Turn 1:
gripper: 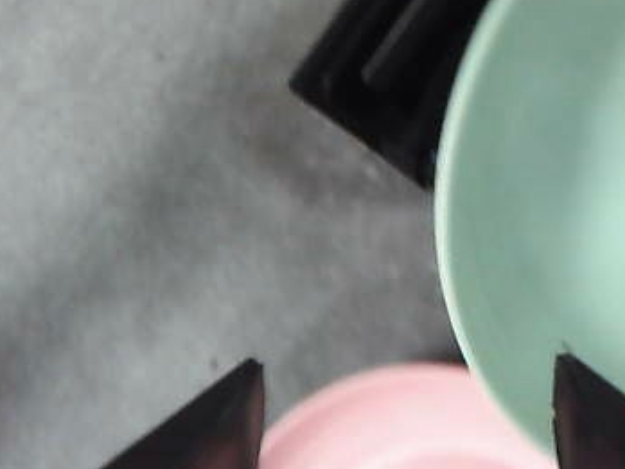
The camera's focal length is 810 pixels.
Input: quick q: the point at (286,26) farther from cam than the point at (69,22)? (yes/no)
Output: No
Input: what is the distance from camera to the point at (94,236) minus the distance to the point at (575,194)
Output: 228 millimetres
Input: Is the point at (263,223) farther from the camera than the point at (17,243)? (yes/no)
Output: No
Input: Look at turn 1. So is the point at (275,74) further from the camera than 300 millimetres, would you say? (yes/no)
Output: Yes
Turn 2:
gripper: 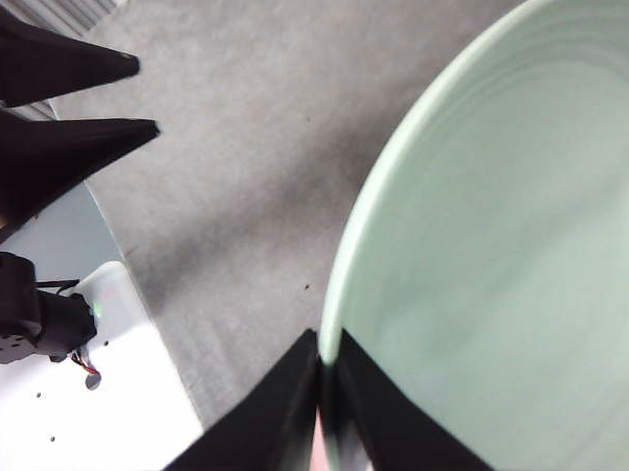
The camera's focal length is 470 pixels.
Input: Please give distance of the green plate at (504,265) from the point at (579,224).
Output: 32 millimetres
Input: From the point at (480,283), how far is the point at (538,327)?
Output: 39 millimetres
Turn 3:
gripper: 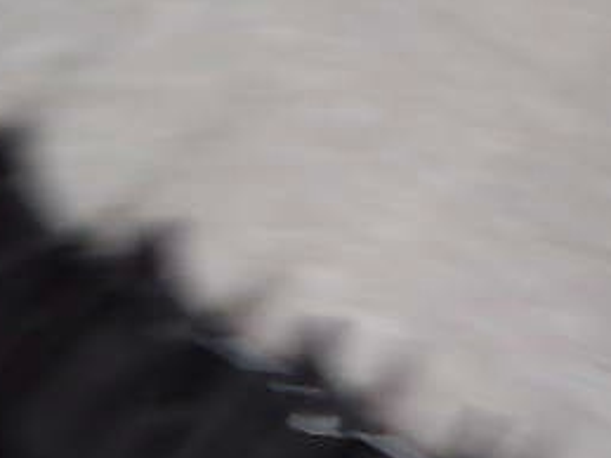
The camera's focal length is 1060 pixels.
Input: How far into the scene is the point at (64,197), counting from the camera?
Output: 487 millimetres
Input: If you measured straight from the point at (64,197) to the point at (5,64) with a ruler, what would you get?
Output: 92 millimetres
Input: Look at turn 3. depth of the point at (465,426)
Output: 426 millimetres
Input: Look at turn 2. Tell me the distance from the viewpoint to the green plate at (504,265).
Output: 158 millimetres
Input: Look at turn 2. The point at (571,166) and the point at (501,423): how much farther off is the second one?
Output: 30 millimetres
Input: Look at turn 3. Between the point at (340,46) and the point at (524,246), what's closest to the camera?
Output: The point at (524,246)
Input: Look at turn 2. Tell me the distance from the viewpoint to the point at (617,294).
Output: 182 millimetres
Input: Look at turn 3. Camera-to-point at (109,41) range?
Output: 555 millimetres
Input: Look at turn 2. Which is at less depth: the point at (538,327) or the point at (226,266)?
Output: The point at (538,327)
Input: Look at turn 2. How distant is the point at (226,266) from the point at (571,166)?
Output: 376 millimetres
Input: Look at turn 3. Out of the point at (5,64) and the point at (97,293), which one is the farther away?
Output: The point at (5,64)
